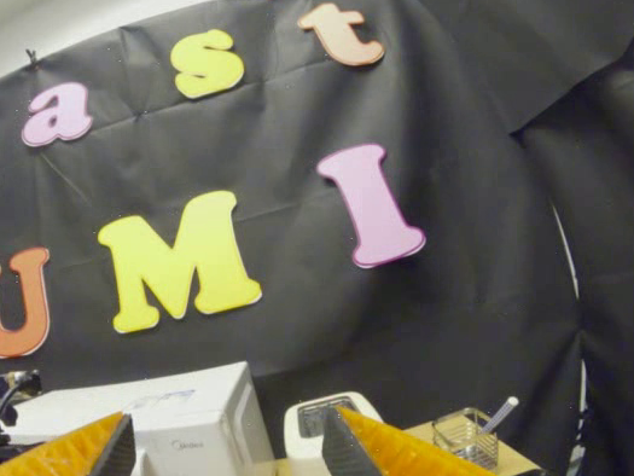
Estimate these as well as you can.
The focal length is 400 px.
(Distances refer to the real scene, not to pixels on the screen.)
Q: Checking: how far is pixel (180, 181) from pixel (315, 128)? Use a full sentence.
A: A straight line from pixel (180, 181) to pixel (315, 128) would be 37.2 centimeters long.
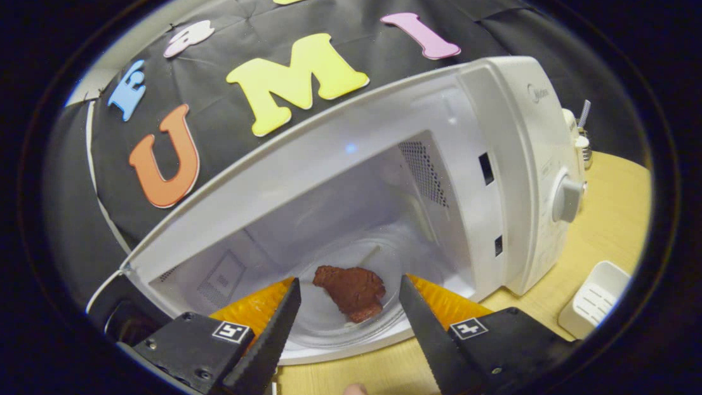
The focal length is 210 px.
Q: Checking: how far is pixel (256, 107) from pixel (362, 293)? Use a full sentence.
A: A straight line from pixel (256, 107) to pixel (362, 293) would be 55.2 centimeters long.
